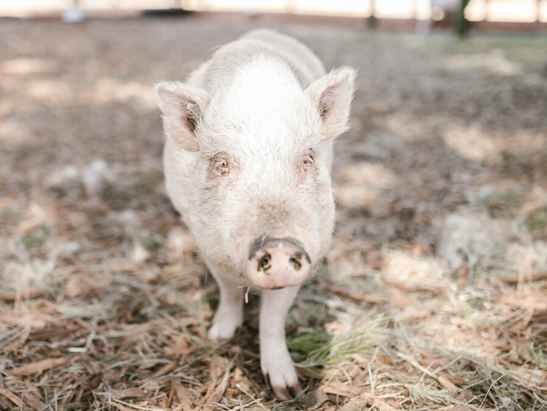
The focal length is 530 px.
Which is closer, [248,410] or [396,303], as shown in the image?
[248,410]

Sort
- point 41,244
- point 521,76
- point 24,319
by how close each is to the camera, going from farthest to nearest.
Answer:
1. point 521,76
2. point 41,244
3. point 24,319

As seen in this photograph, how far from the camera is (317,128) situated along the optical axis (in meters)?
2.42

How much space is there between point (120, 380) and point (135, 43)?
972 centimetres

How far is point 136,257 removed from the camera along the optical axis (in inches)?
146

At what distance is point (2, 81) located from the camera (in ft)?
24.9

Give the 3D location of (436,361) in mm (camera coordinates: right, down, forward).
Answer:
(859, 821, 2820)

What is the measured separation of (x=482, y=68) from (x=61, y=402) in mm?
8197

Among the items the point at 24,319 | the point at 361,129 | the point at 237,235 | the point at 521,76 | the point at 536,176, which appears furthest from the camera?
the point at 521,76

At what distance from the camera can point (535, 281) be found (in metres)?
3.47

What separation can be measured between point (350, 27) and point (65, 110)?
32.2 ft

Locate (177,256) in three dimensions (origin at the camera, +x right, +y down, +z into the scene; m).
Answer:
(-0.69, 0.36, 3.75)

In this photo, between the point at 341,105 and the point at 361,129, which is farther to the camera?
the point at 361,129

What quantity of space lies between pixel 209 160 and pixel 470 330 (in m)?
1.82

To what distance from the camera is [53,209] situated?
4.25 m

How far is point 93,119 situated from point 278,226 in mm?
5189

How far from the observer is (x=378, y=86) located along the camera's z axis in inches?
313

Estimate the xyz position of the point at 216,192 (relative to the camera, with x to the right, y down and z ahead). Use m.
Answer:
(-0.25, -0.06, 2.28)

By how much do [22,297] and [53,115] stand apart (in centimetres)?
393

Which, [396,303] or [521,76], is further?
[521,76]

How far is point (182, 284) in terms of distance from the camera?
3483 millimetres

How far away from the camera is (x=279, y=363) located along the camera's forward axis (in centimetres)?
271

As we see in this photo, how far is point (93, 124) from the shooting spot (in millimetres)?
6344
